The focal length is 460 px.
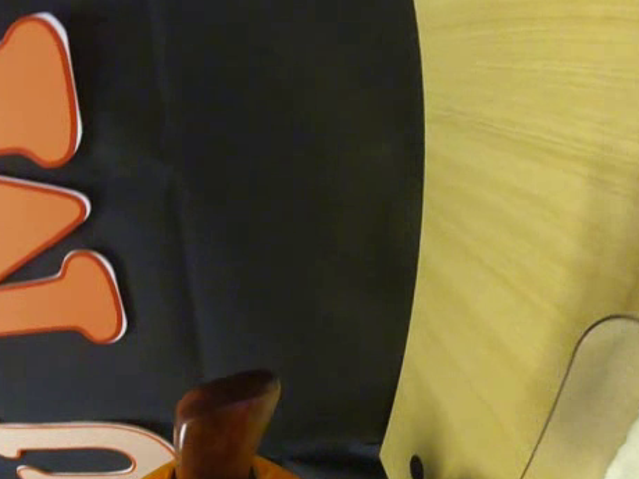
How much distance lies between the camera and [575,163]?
0.315m

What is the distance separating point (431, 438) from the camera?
1.974 ft

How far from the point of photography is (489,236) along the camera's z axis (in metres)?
0.458

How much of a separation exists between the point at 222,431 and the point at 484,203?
0.421 m

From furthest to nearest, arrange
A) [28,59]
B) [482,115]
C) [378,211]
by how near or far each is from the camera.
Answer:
[378,211] → [482,115] → [28,59]

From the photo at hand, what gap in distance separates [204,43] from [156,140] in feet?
0.377

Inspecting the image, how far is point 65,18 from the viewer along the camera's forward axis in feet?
1.003

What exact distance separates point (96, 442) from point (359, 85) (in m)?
0.621

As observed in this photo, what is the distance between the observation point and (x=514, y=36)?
33.3 cm

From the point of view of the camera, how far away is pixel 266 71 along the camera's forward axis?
39.6cm

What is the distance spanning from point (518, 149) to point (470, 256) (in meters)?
0.160

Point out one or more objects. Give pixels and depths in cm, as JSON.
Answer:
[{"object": "spoon", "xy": [225, 421], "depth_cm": 9.7}, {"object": "table", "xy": [566, 145], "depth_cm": 32.1}]

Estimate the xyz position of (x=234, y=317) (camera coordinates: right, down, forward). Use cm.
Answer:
(-9.4, 9.9, 48.5)

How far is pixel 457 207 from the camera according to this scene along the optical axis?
19.52 inches

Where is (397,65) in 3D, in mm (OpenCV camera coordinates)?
(93, -208, 442)

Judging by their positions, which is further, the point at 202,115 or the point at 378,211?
the point at 378,211

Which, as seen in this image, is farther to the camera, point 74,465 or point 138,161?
point 74,465

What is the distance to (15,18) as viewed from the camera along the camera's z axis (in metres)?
0.286
